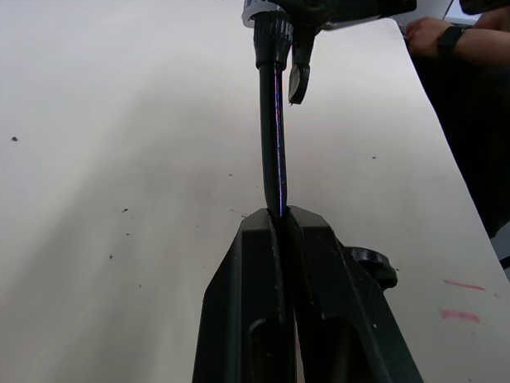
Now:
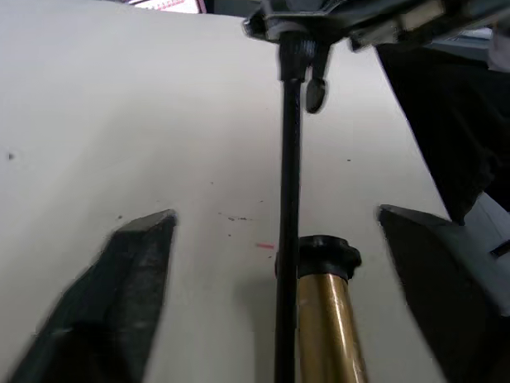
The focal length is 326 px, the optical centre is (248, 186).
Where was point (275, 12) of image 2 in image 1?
moved
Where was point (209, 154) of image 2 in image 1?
[224, 147]
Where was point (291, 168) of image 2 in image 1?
moved
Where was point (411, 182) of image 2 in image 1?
[443, 185]
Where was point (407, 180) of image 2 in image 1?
[439, 183]
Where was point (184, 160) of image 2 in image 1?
[198, 153]
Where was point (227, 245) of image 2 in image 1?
hidden
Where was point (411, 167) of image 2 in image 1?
[443, 168]
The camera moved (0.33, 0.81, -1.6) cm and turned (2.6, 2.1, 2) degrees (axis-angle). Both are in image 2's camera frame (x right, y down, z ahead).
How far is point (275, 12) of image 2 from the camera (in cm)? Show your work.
Same point in image 1: it moved, so can't triangulate
Estimated depth: about 10.3 cm
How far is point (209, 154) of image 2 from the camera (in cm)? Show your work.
Same point in image 1: (224, 147)
Lens distortion: small
With the camera's turn undone = (224, 147) rotated by (-2.6, -2.1, -2) degrees = (211, 163)
Disparity in y = 163 - 154 = 9 px, too small to triangulate
Estimated depth: about 24.5 cm
